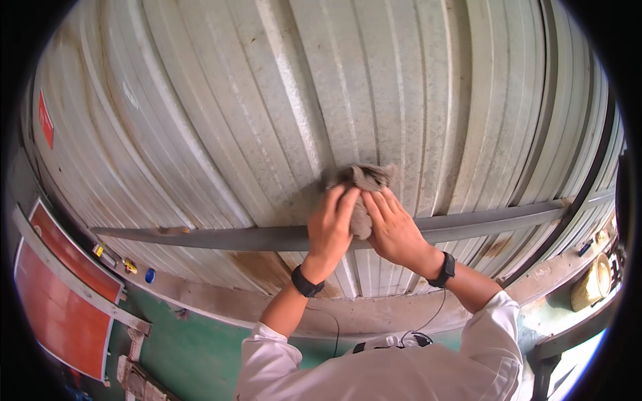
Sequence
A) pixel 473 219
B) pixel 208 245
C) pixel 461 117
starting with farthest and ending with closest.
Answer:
pixel 208 245, pixel 473 219, pixel 461 117

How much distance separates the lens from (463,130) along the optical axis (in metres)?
0.251

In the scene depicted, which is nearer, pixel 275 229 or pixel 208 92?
pixel 208 92

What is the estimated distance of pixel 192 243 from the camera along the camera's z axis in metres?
0.561

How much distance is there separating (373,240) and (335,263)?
0.248 ft

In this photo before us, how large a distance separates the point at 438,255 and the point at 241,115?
0.381 meters

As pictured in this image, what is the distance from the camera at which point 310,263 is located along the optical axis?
34.2cm

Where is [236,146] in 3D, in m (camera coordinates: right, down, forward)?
(-0.137, -0.094, 0.321)

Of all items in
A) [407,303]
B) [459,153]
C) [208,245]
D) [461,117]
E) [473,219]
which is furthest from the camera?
[407,303]

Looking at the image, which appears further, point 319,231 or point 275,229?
point 275,229

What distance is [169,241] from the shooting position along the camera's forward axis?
2.005 feet

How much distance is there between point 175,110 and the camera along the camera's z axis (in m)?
0.273

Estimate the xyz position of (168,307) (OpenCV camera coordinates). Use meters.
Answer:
(-1.758, 1.234, 1.706)

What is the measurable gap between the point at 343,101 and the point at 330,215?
16.5 centimetres

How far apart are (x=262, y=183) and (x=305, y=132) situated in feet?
0.452

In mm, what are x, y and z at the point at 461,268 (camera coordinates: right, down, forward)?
(246, 112, 277)

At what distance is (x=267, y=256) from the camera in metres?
0.627

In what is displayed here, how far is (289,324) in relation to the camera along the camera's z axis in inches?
13.51

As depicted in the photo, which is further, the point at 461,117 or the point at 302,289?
the point at 302,289

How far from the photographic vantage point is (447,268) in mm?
269

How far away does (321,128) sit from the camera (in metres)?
0.294

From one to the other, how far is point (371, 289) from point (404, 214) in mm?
547

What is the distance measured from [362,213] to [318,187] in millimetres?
107
